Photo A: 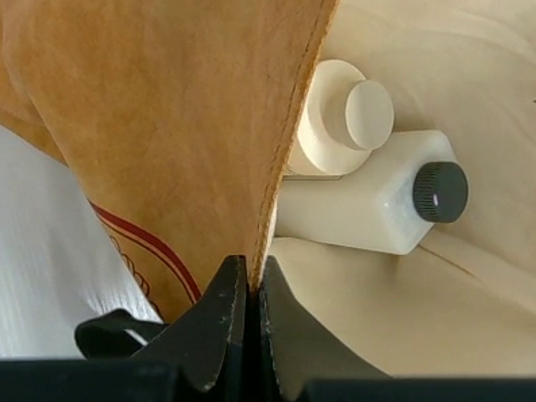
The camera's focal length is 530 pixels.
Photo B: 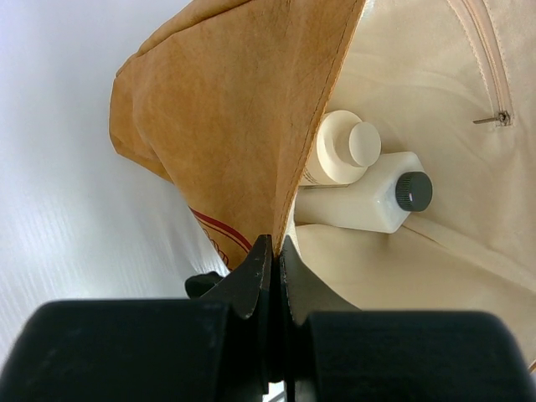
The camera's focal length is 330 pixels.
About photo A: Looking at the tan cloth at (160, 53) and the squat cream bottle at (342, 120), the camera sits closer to the tan cloth.
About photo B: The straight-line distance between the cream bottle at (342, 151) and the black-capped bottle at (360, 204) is 2.1 inches.
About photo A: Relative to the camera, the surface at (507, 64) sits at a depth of 10.8 inches.
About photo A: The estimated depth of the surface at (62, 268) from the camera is 13.6 inches.
